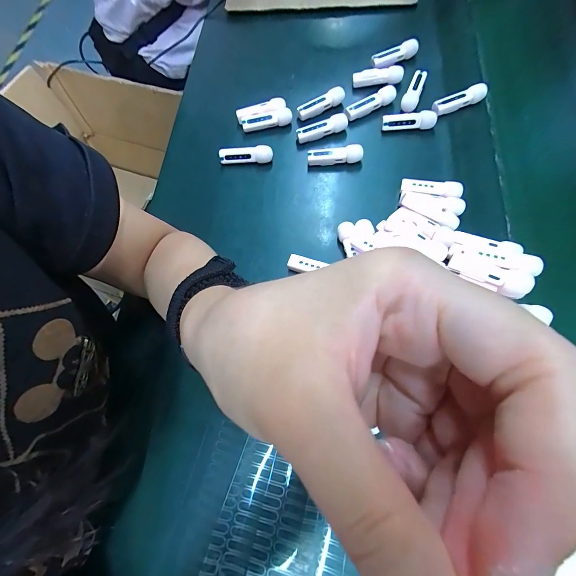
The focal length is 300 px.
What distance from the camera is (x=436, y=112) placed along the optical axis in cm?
36.7

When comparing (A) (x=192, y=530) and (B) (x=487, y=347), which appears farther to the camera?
(A) (x=192, y=530)

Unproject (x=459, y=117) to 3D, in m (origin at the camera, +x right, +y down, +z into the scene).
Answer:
(0.217, -0.215, 0.384)

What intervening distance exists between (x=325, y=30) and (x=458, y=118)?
0.26m

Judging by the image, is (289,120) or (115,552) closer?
(115,552)

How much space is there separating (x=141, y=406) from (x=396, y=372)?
26.0 centimetres

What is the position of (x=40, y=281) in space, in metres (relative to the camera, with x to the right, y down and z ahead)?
(-0.142, -0.003, 0.176)

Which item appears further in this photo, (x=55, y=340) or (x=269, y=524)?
(x=269, y=524)

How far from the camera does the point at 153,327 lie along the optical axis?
0.884 ft

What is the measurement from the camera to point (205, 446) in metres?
0.27

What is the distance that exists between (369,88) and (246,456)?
46.3cm

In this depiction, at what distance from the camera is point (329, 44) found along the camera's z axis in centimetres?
47.6

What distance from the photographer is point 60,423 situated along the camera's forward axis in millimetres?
202

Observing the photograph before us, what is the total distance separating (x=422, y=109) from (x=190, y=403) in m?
0.41

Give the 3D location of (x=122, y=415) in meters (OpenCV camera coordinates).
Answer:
(-0.146, 0.113, 0.269)

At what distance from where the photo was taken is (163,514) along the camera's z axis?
0.25 meters

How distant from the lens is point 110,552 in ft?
0.79

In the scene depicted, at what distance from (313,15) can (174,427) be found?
592mm

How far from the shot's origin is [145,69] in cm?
62.7

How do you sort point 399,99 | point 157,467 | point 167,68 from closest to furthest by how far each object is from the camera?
point 157,467
point 399,99
point 167,68

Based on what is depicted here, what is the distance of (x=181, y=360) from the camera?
27.7cm

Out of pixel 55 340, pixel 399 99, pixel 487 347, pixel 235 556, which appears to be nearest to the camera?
pixel 487 347

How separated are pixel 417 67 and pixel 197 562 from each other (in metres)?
0.58
